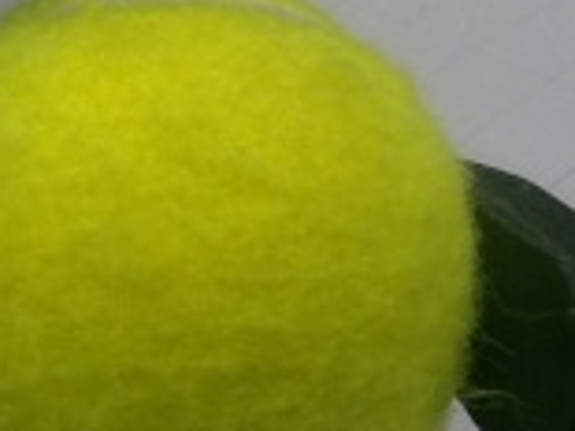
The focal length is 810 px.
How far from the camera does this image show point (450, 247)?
2.52 inches

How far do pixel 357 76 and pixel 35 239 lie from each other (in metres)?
0.026

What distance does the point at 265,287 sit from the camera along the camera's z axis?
0.053 metres

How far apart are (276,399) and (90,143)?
0.068ft

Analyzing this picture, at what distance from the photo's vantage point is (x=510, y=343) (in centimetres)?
8.3

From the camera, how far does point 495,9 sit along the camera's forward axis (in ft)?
1.172

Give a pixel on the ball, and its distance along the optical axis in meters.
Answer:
[176,276], 0.051 meters

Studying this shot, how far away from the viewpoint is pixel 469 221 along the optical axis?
0.069 meters

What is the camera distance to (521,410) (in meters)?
0.082

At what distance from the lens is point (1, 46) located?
57 millimetres

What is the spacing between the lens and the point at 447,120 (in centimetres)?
29.0

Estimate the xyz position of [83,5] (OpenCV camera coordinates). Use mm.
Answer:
(-15, -16, 58)

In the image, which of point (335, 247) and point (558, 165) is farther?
point (558, 165)

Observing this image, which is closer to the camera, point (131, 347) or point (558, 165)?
point (131, 347)

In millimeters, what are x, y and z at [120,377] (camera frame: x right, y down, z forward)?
(-11, 11, 52)
